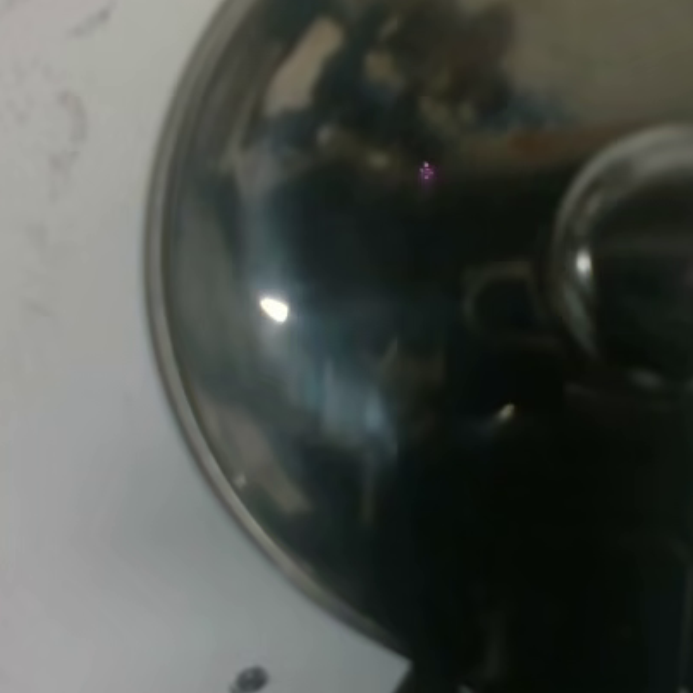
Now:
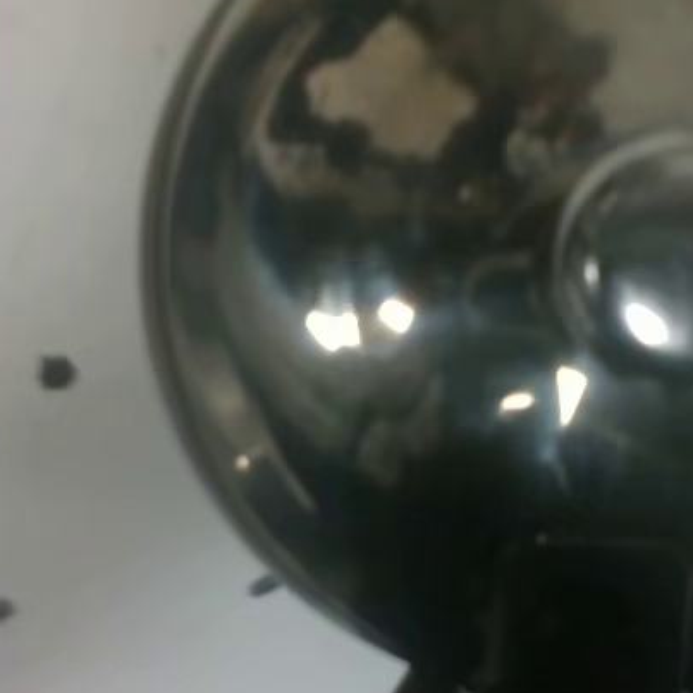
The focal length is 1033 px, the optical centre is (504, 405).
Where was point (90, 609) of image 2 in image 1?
[338, 675]
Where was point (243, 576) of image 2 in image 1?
hidden
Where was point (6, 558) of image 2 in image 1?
[257, 623]
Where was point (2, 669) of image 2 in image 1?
out of view
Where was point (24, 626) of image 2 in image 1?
out of view
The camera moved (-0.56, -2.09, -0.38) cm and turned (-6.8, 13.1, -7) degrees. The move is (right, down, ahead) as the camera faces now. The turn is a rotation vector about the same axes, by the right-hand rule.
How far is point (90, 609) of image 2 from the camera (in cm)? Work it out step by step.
Match in image 1: (338, 675)
Lens distortion: small
Corrected for the turn = (338, 675) rotated by (6.8, -13.1, 7) degrees = (63, 523)
Shift in y = 523 - 609 = -86 px
Pixels from centre = 523 - 405 = 118 px
Depth = (focal length * move down - pixels from centre * move ahead) / shift = (1033 * (-2.09) - 118 * (-0.38)) / (-86) = (-2158.97 - (-44.84)) / (-86) = -2114.13 / (-86) = 24.6 cm
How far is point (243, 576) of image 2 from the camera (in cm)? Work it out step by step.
Match in image 1: hidden, so can't triangulate
Depth by eye: about 27.3 cm
